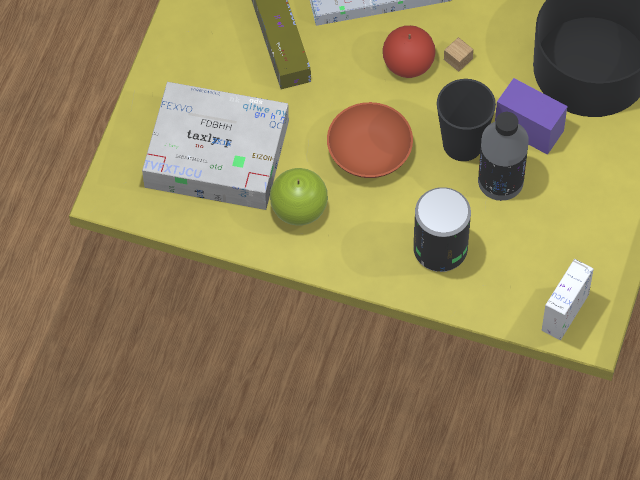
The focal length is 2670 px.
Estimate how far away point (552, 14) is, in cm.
374.1
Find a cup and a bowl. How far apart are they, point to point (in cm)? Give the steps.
Cup: at (464, 117), depth ≈ 368.8 cm
Bowl: at (369, 140), depth ≈ 369.7 cm
Gap across the image ≈ 13.5 cm
Depth gap = 369.7 - 368.8 = 0.9 cm
Straight-line distance = √(gap across the image² + depth gap²) = √(13.5² + 0.9²) = 13.5 cm
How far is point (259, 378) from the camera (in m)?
4.542
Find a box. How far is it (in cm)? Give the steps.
Pixel: (216, 145)
Edge pixels: (153, 133), (279, 157)
Apparent size = √((279 - 153)² + (157 - 133)²) = 128 px
True size ≈ 17.7 cm
Distance = focal length × true size / apparent size = 2670 × 17.7 / 128 = 369.2 cm
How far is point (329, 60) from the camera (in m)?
3.763
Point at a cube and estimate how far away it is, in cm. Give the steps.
Pixel: (458, 54)
Edge pixels: (449, 63), (467, 45)
Apparent size = √((467 - 449)² + (63 - 45)²) = 25 px
True size ≈ 3.5 cm
Distance = focal length × true size / apparent size = 2670 × 3.5 / 25 = 373.8 cm
